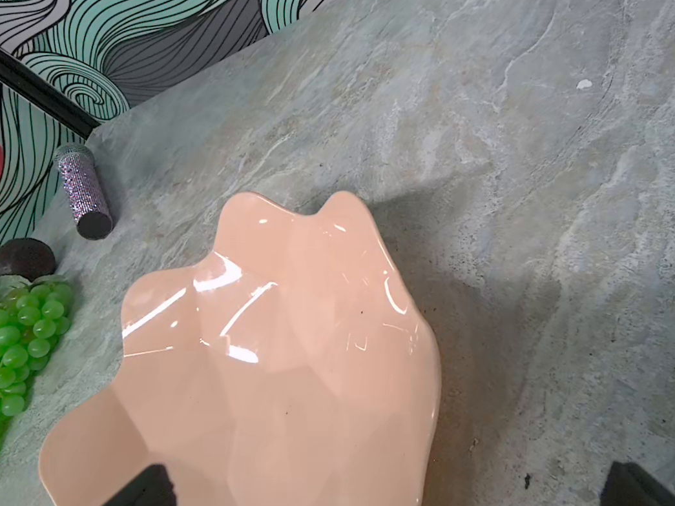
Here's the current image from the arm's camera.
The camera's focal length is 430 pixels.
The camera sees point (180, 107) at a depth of 63 centimeters.
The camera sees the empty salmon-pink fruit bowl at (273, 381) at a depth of 28 centimeters.
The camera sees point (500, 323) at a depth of 22 centimeters.
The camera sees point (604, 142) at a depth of 22 centimeters.
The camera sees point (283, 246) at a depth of 28 centimeters.
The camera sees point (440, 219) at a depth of 27 centimeters.
